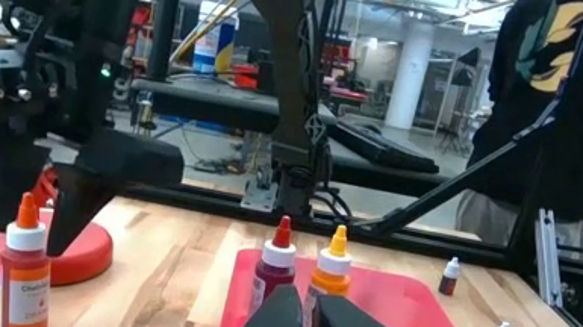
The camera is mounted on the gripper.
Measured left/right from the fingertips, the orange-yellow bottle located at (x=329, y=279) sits 0.042 meters right.
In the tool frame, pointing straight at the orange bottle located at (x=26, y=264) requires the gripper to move down.
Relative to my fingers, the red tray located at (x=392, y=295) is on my right.
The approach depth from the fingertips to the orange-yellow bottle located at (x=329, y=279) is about 0.287 meters.
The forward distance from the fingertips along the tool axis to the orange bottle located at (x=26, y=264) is 0.231 meters.
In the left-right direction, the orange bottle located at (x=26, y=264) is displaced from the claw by 0.189 meters left.
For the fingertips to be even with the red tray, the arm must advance 0.368 meters.
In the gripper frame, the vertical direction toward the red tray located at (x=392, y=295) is down.
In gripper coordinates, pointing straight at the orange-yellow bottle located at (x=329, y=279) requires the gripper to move down.
